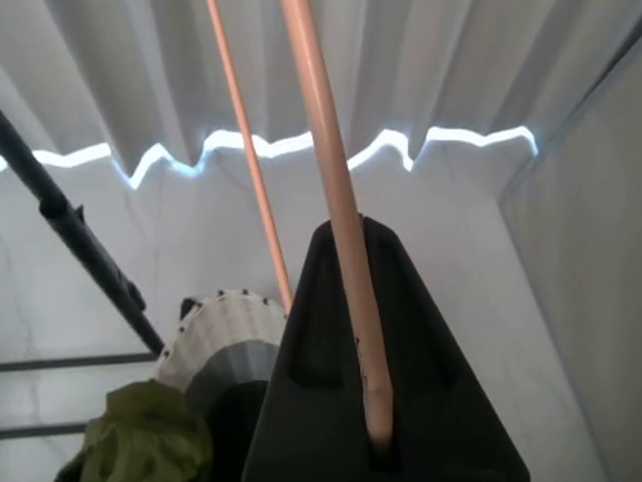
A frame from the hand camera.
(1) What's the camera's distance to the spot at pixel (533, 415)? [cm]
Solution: 112.8 centimetres
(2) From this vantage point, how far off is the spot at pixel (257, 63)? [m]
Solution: 1.114 metres
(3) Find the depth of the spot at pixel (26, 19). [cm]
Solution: 99.3 centimetres
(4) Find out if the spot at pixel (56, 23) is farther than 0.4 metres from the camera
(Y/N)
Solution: Y
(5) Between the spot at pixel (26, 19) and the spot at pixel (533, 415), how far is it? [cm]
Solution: 138.6 centimetres
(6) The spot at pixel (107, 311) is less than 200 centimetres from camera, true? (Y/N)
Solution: Y
